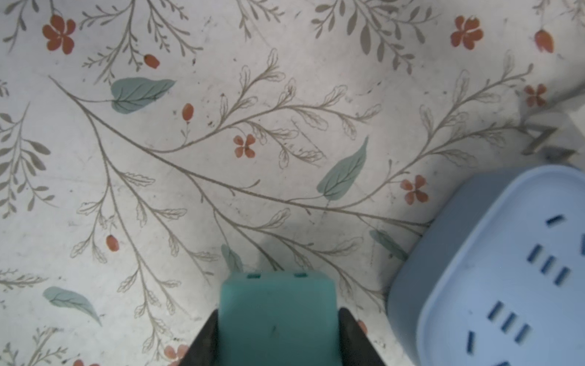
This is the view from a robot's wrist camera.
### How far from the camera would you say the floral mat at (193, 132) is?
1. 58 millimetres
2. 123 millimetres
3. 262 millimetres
2

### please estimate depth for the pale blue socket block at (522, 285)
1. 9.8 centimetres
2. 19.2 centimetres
1

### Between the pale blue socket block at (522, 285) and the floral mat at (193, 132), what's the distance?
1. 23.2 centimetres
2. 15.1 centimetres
2

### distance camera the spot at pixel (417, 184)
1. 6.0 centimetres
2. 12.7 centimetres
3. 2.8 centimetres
2

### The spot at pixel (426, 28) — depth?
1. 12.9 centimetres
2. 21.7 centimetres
1

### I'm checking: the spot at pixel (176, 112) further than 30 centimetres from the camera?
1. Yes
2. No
2

